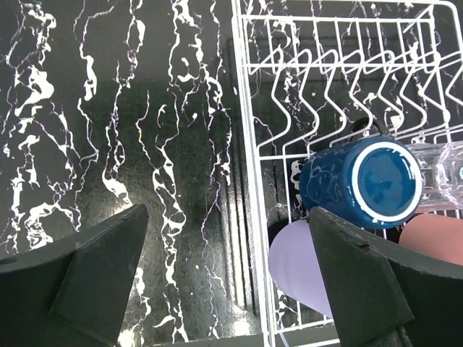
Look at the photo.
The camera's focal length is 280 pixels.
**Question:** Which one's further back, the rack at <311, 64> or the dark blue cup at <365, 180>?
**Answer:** Looks like the rack.

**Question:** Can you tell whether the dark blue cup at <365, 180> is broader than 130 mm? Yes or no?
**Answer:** No

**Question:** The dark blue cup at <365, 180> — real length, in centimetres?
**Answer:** It's about 11.5 cm long.

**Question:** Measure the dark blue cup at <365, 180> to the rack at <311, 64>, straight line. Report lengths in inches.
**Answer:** About 7.6 in, straight-line.

